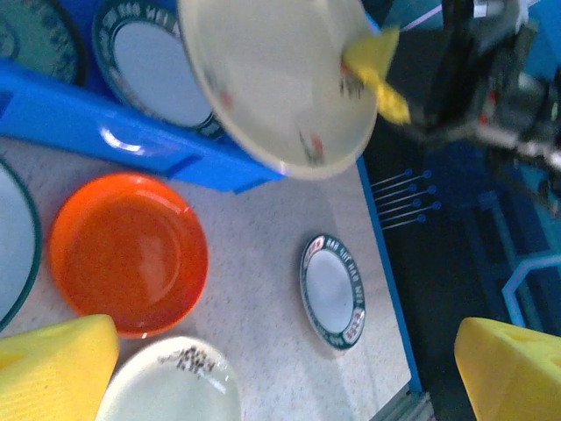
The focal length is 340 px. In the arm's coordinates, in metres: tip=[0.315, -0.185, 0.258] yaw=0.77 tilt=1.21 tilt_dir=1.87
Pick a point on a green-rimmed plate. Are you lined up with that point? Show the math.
Green-rimmed plate: at (20, 225)
Spot straight below the gripper: (12, 371)
Offset right in the image ≈ -0.033 m, after correcting for the viewing angle (in raw pixels, the point is right of the landing spot)
Offset up in the image ≈ 0.094 m
Image right, in the arm's axes = (cos(yaw), sin(yaw)) = (cos(0.77), sin(0.77)) = (0.718, 0.696)
Image up, in the arm's axes = (-sin(yaw), cos(yaw)) = (-0.696, 0.718)
Move = offset right × image right + offset up × image up = -0.033 × (0.718, 0.696) + 0.094 × (-0.696, 0.718) = (-0.089, 0.045) m
Target = tip + move = (0.315, -0.185) + (-0.089, 0.045) = (0.226, -0.140) m
Distance to move = √((-0.089)² + 0.045²) = 0.100 m
Lined up (within 0.02 m)? 0.100 ≥ 0.02, so no
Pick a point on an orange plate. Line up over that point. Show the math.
Orange plate: at (129, 252)
Spot straight below the gripper: (12, 371)
Offset right in the image ≈ 0.056 m
Offset up in the image ≈ 0.106 m
Image right, in the arm's axes = (cos(yaw), sin(yaw)) = (cos(0.77), sin(0.77)) = (0.718, 0.696)
Image up, in the arm's axes = (-sin(yaw), cos(yaw)) = (-0.696, 0.718)
Move = offset right × image right + offset up × image up = 0.056 × (0.718, 0.696) + 0.106 × (-0.696, 0.718) = (-0.034, 0.115) m
Target = tip + move = (0.315, -0.185) + (-0.034, 0.115) = (0.281, -0.070) m
Distance to move = √((-0.034)² + 0.115²) = 0.120 m
Lined up to begin with (within 0.02 m)? 0.120 ≥ 0.02, so no
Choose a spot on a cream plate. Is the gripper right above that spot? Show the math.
Cream plate: at (277, 88)
Spot straight below the gripper: (12, 371)
Offset right in the image ≈ 0.030 m
Offset up in the image ≈ 0.150 m
Image right, in the arm's axes = (cos(yaw), sin(yaw)) = (cos(0.77), sin(0.77)) = (0.718, 0.696)
Image up, in the arm's axes = (-sin(yaw), cos(yaw)) = (-0.696, 0.718)
Move = offset right × image right + offset up × image up = 0.030 × (0.718, 0.696) + 0.150 × (-0.696, 0.718) = (-0.083, 0.129) m
Target = tip + move = (0.315, -0.185) + (-0.083, 0.129) = (0.232, -0.056) m
Distance to move = √((-0.083)² + 0.129²) = 0.153 m
Lined up (within 0.02 m)? 0.153 ≥ 0.02, so no
